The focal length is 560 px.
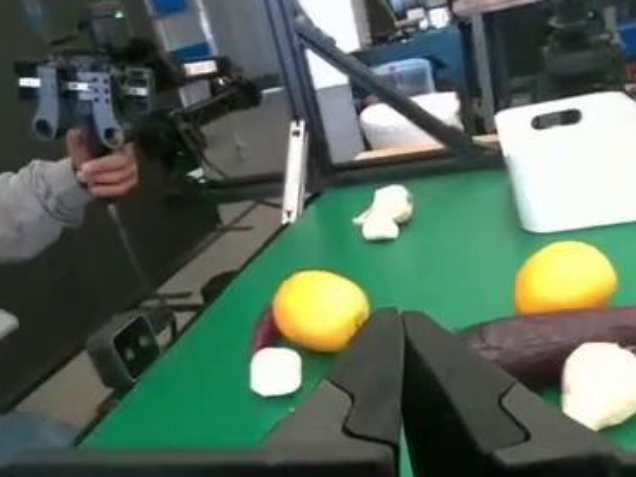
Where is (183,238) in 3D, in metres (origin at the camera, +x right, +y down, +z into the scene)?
(-0.754, 0.000, 3.212)

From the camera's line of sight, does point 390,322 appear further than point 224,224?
No

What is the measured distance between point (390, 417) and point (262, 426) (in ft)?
1.012

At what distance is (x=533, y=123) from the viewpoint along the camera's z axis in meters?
0.639

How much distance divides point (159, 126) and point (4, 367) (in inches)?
69.73

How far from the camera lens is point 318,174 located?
2.661 ft

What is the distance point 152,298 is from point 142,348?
2.479 metres

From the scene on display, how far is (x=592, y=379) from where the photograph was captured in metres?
0.276

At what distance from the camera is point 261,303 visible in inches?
20.28

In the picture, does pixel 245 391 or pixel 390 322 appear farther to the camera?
pixel 245 391

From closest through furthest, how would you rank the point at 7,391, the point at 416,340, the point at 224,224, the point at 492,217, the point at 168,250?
the point at 416,340 < the point at 492,217 < the point at 7,391 < the point at 168,250 < the point at 224,224

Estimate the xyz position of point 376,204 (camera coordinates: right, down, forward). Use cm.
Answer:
(6.4, -3.7, 59.9)

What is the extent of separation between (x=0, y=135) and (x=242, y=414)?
2.231 metres

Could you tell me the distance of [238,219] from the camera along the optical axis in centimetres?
358.2

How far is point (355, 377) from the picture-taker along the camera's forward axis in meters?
0.075

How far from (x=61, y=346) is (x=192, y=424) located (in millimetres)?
2291

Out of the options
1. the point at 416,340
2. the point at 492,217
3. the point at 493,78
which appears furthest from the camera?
the point at 493,78

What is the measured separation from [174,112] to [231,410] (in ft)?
1.874

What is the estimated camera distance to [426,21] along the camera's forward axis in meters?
2.685

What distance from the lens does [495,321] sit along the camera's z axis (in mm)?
329

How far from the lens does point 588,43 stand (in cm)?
60.6

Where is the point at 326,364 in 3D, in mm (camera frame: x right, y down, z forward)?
(7, 90, 401)

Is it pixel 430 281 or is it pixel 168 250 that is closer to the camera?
pixel 430 281
